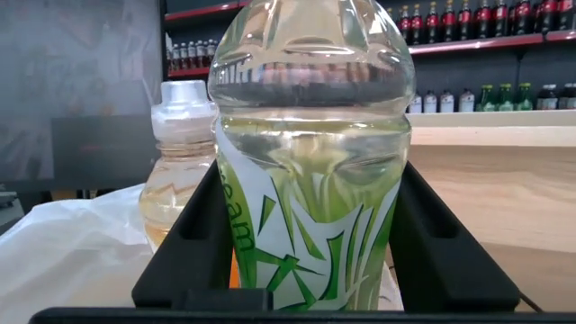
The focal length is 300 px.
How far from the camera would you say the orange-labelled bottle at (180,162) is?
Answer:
Depth: 16.6 cm.
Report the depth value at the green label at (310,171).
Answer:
Its depth is about 7.1 cm.
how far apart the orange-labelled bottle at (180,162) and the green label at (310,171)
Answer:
approx 11.6 cm
